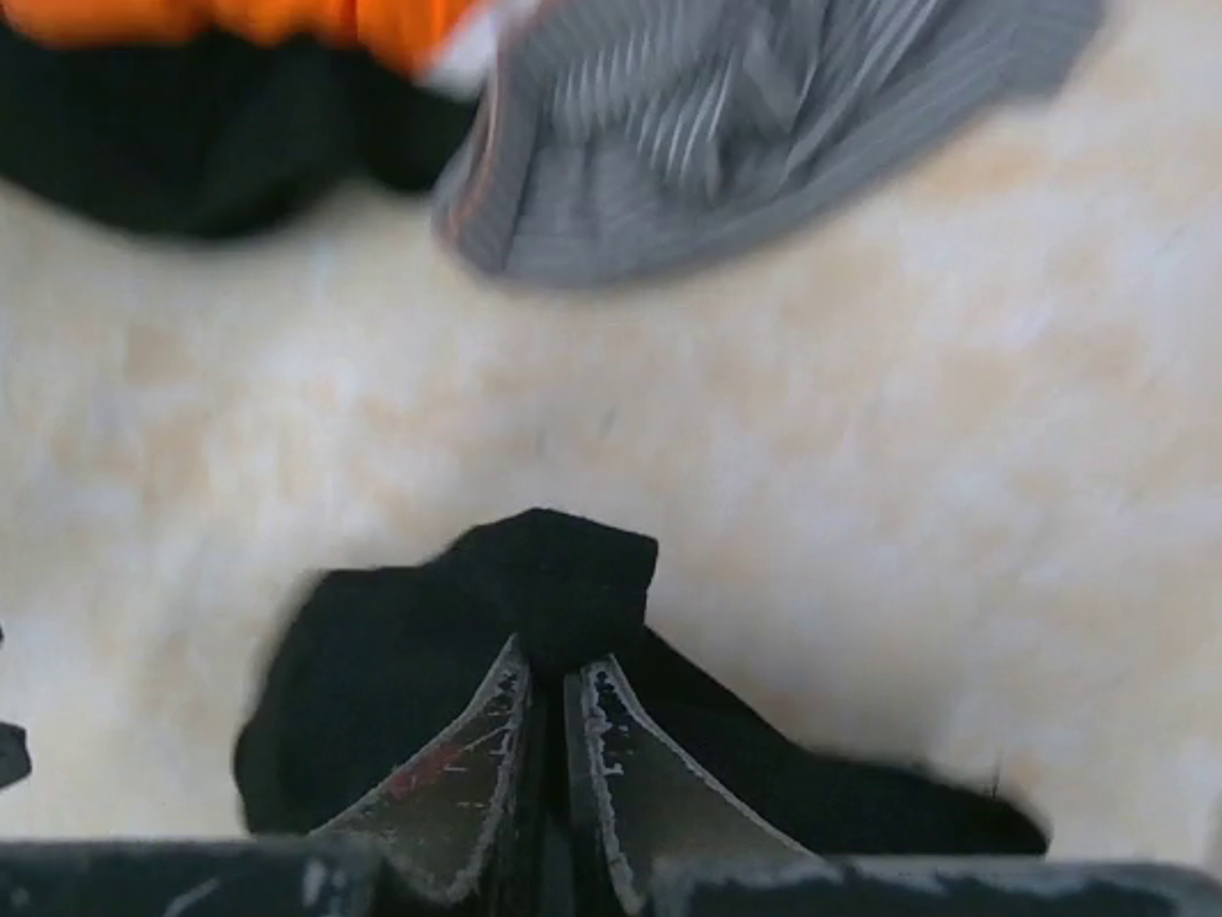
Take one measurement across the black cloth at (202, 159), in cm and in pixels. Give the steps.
Physical size ≈ 7.7 cm
Opposite edges: (197, 240), (210, 34)
Apparent size = √((210 − 197)² + (240 − 34)²) = 206 px
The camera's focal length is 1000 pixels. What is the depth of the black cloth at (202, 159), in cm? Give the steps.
Depth = focal length × physical size / apparent size = 1000 × 7.7 / 206 = 37.4 cm
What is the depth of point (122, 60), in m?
0.372
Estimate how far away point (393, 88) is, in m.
0.360
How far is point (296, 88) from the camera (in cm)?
35.1
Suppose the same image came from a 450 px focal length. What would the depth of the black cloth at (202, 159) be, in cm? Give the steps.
Depth = focal length × physical size / apparent size = 450 × 7.7 / 206 = 16.8 cm
